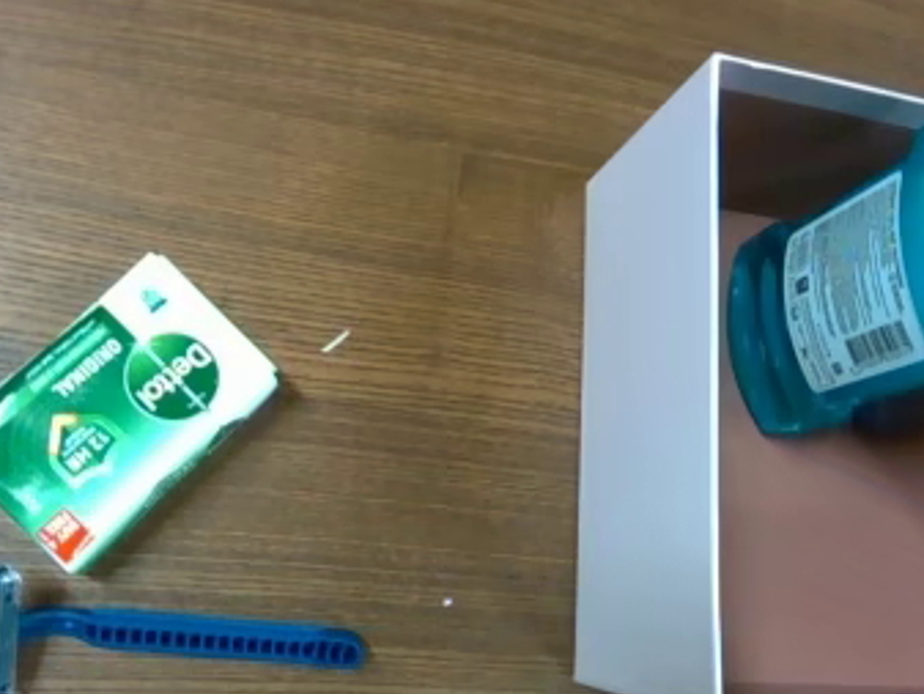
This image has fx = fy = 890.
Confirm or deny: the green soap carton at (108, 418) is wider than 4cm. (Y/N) Y
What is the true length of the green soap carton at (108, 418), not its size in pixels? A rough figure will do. around 8cm
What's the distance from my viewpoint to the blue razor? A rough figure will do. around 28cm
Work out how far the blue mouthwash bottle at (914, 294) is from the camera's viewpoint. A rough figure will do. around 25cm
